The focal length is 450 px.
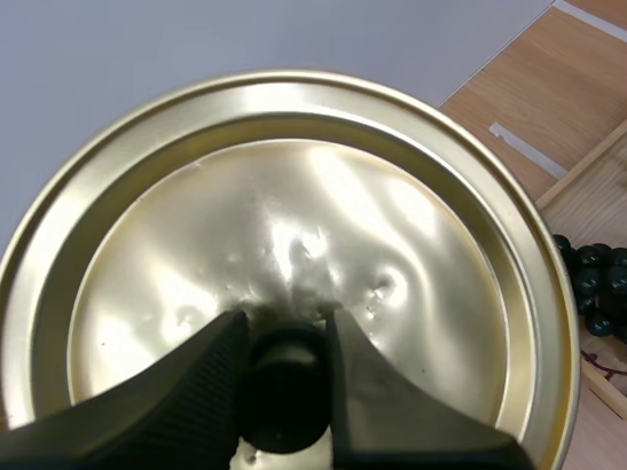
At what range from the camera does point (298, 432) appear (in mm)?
112

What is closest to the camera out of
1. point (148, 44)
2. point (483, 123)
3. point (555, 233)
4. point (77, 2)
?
point (77, 2)

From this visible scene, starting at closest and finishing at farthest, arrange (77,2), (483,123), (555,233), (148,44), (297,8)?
(77,2) → (148,44) → (297,8) → (555,233) → (483,123)

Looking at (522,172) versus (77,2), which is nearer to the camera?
(77,2)

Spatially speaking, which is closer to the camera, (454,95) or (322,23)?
(322,23)

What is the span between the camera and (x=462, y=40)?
415mm

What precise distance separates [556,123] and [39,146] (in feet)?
1.403

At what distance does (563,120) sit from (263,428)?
43.1 centimetres

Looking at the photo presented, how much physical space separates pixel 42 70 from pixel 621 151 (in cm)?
43.9

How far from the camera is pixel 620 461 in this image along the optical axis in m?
0.314

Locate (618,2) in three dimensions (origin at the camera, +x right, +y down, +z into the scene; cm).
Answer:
(32.3, -24.6, 44.5)

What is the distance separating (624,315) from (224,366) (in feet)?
1.042

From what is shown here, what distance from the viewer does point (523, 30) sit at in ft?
1.538

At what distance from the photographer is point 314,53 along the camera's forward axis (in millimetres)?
311

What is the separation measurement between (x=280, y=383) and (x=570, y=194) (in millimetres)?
368

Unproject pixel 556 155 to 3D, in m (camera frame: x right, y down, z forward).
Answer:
(0.232, -0.076, 0.409)

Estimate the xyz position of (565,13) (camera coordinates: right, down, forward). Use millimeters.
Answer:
(274, -242, 460)

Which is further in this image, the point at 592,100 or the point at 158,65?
the point at 592,100

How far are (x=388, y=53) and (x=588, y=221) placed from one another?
22.5cm

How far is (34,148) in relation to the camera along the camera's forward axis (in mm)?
239

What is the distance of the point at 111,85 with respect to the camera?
9.44 inches

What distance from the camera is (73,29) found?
0.687 feet

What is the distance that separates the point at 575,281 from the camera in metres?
0.321
